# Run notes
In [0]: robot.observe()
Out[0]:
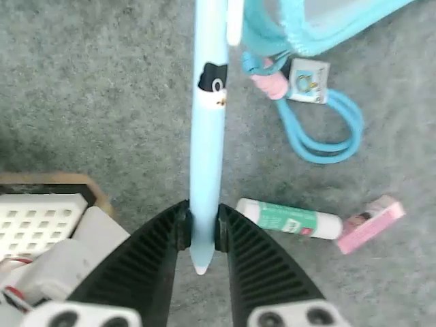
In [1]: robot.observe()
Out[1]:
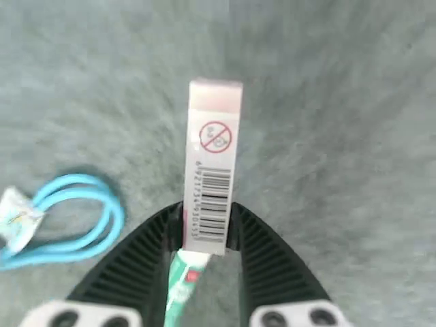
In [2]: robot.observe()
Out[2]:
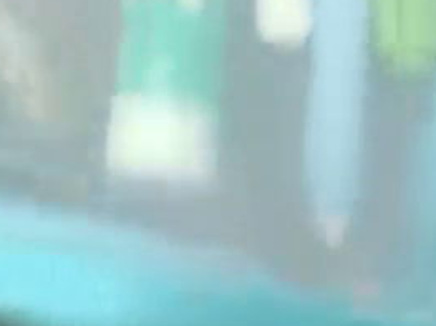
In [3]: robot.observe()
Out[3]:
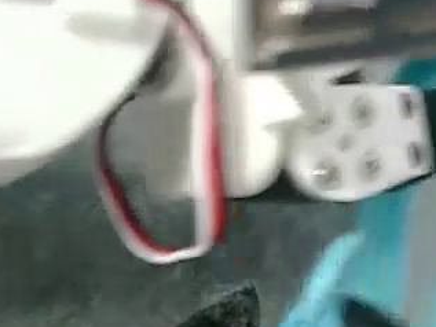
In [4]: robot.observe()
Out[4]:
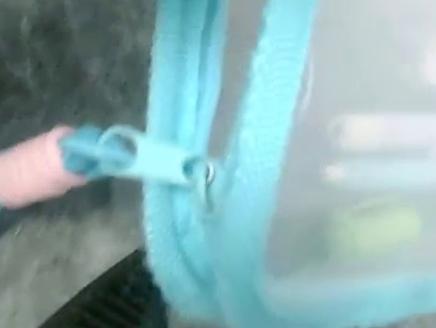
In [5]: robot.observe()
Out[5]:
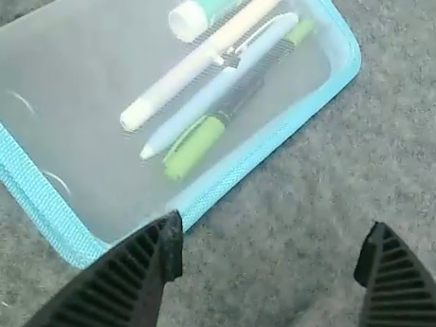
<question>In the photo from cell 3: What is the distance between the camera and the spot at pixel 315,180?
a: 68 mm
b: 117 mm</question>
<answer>b</answer>
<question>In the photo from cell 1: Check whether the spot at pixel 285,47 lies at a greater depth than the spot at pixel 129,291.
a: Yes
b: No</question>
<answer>a</answer>
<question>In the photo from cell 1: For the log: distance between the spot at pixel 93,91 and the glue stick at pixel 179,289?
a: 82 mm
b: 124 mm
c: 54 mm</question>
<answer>b</answer>
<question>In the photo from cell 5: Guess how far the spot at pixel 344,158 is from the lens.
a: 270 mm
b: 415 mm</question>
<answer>a</answer>
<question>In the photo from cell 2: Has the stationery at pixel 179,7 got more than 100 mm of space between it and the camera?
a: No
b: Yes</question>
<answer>b</answer>
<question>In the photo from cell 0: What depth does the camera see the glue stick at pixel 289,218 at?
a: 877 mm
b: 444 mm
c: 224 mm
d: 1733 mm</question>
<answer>c</answer>
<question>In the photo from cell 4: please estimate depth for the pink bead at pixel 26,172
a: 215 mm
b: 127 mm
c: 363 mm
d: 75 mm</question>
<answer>b</answer>
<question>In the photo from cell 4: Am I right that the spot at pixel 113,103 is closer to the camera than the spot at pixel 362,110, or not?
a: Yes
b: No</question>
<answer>a</answer>
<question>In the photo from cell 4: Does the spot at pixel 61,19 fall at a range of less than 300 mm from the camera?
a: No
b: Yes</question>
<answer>b</answer>
